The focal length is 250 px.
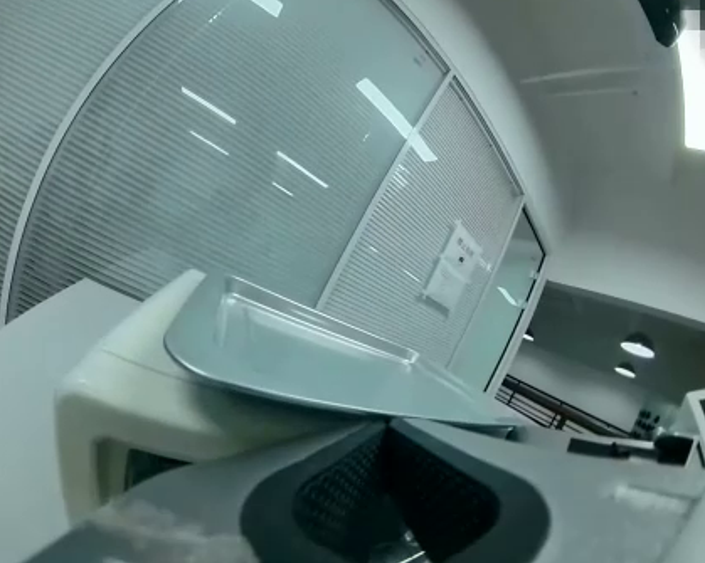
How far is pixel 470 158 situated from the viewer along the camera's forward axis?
4.138ft

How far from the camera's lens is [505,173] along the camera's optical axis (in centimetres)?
145.8

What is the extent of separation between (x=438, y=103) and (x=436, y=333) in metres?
1.254

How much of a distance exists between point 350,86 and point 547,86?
180.4 cm

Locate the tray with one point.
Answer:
(323,357)

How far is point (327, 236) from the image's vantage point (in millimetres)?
965

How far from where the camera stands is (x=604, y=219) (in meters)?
1.789

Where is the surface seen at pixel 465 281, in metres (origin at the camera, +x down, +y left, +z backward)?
(-0.002, -0.680, -1.437)

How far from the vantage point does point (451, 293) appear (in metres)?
1.392

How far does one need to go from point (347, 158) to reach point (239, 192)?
0.420 metres

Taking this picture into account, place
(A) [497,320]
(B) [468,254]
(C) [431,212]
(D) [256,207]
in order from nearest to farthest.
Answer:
1. (D) [256,207]
2. (C) [431,212]
3. (B) [468,254]
4. (A) [497,320]

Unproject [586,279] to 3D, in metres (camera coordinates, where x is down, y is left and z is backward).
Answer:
(-0.029, -2.097, -1.743)

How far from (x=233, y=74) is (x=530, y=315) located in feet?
8.861

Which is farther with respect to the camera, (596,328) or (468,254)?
(596,328)

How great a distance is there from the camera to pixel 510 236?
1.583 m

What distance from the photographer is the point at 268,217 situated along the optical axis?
0.849 m

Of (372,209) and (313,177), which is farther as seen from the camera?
(372,209)

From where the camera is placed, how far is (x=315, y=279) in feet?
3.209
